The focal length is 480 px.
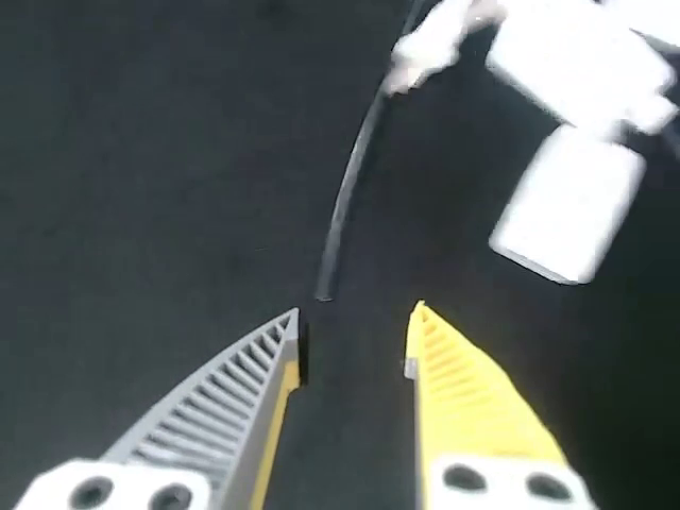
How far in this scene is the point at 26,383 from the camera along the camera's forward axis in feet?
0.716

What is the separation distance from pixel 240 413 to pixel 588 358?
144mm

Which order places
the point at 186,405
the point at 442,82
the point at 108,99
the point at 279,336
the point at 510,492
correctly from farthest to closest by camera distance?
the point at 108,99
the point at 442,82
the point at 279,336
the point at 186,405
the point at 510,492

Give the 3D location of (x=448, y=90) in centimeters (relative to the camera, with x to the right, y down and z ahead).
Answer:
(4.7, -6.1, 18.6)

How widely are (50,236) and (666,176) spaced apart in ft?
0.816

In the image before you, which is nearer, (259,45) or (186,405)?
(186,405)

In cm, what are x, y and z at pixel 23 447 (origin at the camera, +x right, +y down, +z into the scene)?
(-13.8, 9.0, 21.9)

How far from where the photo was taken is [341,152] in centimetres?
19.3

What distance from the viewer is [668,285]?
175 mm

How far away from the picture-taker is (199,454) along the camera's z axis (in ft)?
0.263

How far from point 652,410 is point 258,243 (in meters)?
0.161

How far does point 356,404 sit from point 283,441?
0.114ft

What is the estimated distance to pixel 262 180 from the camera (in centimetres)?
19.8

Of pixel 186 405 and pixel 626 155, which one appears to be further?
pixel 626 155

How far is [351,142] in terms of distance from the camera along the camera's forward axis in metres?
0.192

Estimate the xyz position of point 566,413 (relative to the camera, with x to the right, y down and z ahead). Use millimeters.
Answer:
(89, 62, 181)

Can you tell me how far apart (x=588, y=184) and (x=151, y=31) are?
0.595ft

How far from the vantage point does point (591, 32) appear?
160 mm

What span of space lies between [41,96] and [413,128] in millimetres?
163

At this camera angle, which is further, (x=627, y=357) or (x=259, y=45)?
(x=259, y=45)

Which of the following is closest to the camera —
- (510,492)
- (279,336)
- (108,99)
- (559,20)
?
(510,492)

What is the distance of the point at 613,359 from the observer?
0.585 feet

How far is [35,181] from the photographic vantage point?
21.5cm
